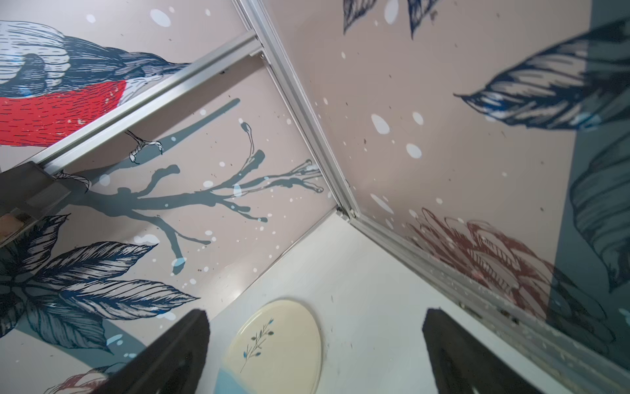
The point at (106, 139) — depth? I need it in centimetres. Roughly 35.4 centimetres
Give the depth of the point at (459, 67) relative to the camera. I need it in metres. Roughly 0.188 metres
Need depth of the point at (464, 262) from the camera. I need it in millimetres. Roughly 350 millimetres
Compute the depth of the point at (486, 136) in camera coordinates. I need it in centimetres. Roughly 20.5 centimetres
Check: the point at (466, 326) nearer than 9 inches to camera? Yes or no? No
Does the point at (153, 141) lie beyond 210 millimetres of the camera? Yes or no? Yes
